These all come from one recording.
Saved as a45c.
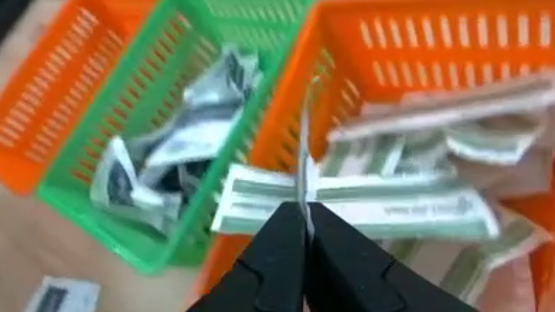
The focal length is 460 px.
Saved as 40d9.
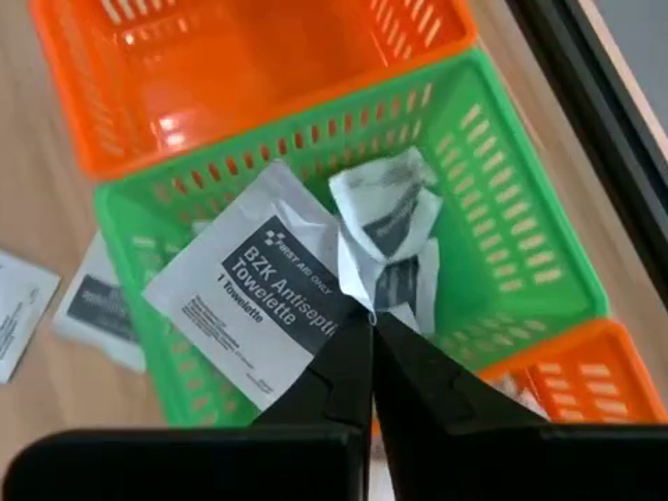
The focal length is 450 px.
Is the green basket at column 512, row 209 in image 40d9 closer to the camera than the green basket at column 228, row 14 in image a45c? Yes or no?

Yes

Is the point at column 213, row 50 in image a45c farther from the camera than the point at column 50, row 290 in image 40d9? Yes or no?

Yes

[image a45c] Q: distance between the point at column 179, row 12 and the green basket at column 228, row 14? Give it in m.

Around 0.032 metres

